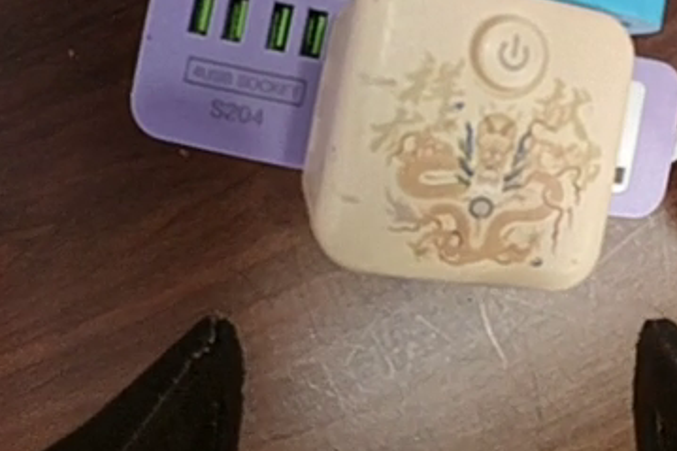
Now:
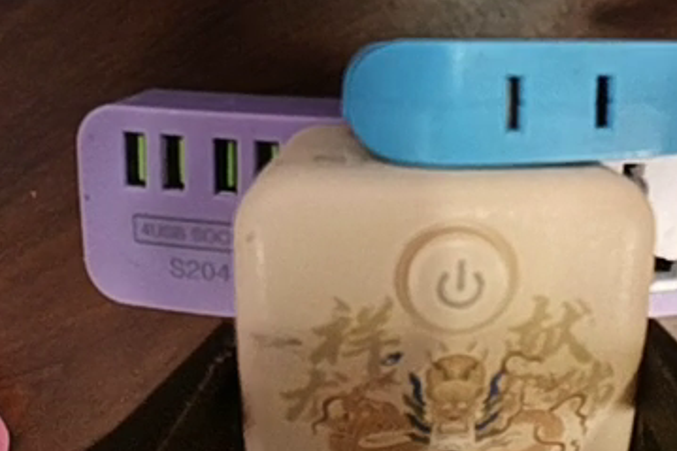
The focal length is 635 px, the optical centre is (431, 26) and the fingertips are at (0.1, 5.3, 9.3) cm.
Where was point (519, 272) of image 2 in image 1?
[550, 57]
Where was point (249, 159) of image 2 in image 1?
[302, 22]
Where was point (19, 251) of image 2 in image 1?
[41, 108]
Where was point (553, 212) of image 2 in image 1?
[572, 25]
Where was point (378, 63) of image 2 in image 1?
out of view
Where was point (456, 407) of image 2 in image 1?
[493, 157]
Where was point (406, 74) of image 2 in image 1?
out of view
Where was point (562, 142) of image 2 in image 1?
out of view
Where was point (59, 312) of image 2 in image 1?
[67, 169]
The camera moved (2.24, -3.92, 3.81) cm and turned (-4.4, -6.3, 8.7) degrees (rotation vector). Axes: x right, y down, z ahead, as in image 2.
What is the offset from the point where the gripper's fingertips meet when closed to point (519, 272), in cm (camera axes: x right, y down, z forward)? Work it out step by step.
In image 1: (550, 57)
Lens distortion: large, but it has little effect on this depth
Corrected for the turn = (550, 57) rotated by (4.4, 6.3, -8.7) degrees = (624, -16)
Parallax in y = -16 - 272 = -288 px
Pixels from centre = -16 - 26 = -42 px
Depth = (focal length * move down - pixels from centre * move ahead) / parallax = (635 * (-3.92) - (-42) * 3.81) / (-288) = (-2489.2 - (-160.02)) / (-288) = -2329.18 / (-288) = 8.1 cm
Right of the camera: about 1.2 cm
Down from the camera: about 3.3 cm
Offset = (right, down, depth) - fingertips = (1.2, 3.3, 8.1) - (0.1, 5.3, 9.3) = (1.1, -2.0, -1.2) cm
Between the fingers? no
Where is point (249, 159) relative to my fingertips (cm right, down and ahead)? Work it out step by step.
In image 1: (302, 22)
Lens distortion: small
Corrected for the turn = (302, 22) rotated by (4.4, 6.3, -8.7) degrees = (370, -12)
Parallax in y = -12 - 159 = -171 px
Pixels from centre = -12 - 26 = -38 px
Depth = (focal length * move down - pixels from centre * move ahead) / parallax = (635 * (-3.92) - (-38) * 3.81) / (-171) = (-2489.2 - (-144.78)) / (-171) = -2344.42 / (-171) = 13.7 cm
Right of the camera: about -4.1 cm
Down from the camera: about 3.0 cm
Offset = (right, down, depth) - fingertips = (-4.1, 3.0, 13.7) - (0.1, 5.3, 9.3) = (-4.2, -2.3, 4.4) cm
Between the fingers? no
